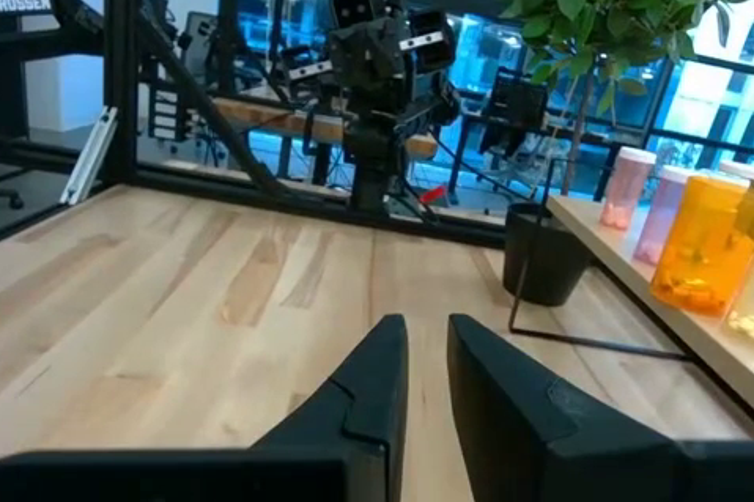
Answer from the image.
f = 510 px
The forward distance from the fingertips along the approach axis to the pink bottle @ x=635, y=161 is 30cm.
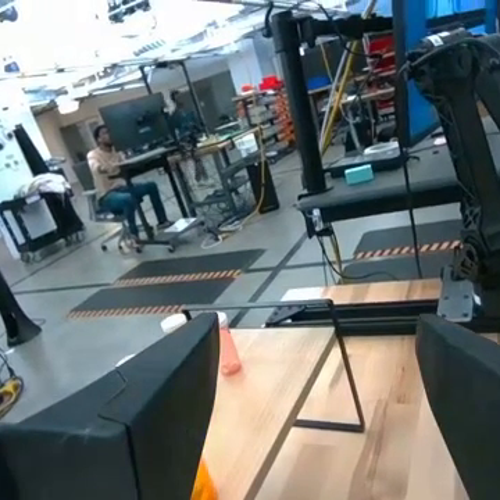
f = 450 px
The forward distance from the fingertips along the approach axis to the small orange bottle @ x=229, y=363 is 30cm.
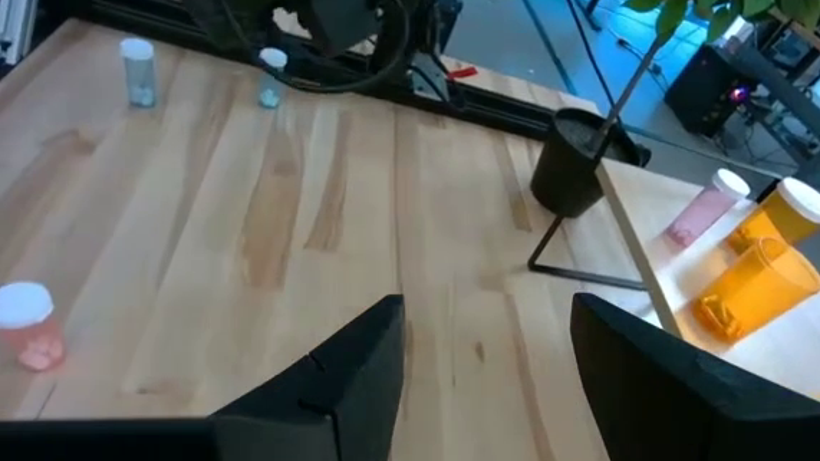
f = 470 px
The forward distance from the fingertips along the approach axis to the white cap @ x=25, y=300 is 13cm.
